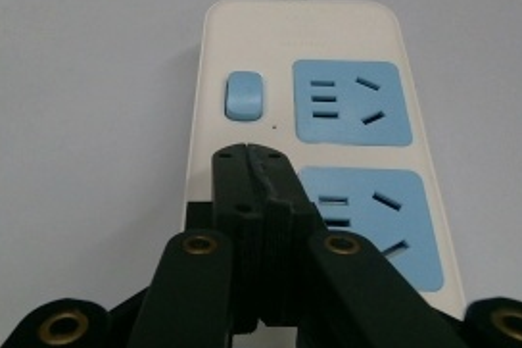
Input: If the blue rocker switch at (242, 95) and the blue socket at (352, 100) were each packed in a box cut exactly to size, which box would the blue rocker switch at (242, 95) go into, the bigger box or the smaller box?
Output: the smaller box
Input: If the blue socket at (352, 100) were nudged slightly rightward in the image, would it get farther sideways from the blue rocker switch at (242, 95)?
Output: yes
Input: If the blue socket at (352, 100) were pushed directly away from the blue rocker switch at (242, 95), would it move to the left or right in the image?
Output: right
